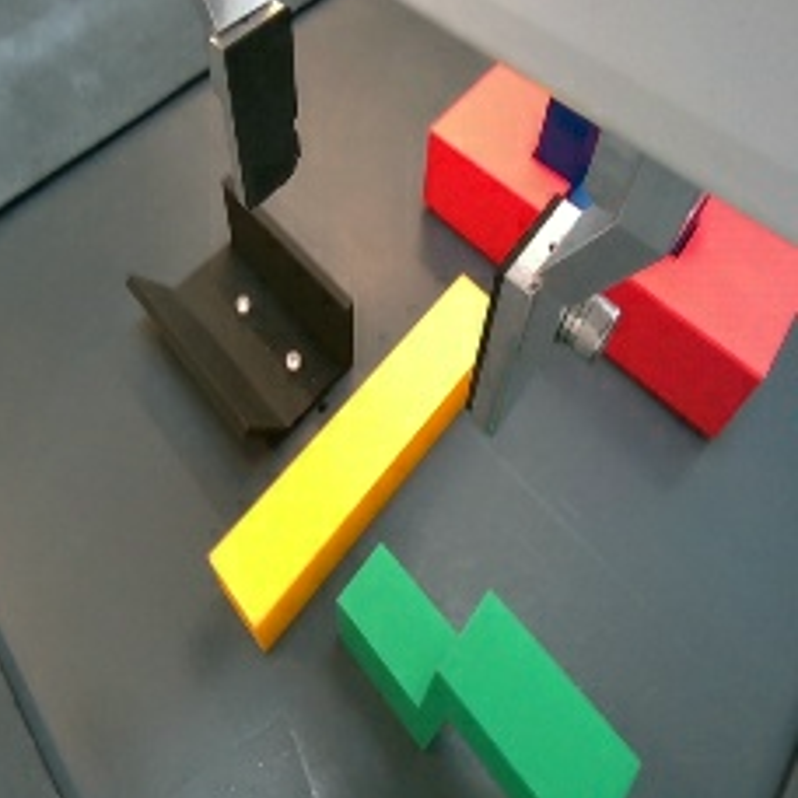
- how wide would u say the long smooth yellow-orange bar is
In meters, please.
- 0.050 meters
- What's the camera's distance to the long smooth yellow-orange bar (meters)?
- 0.273 meters
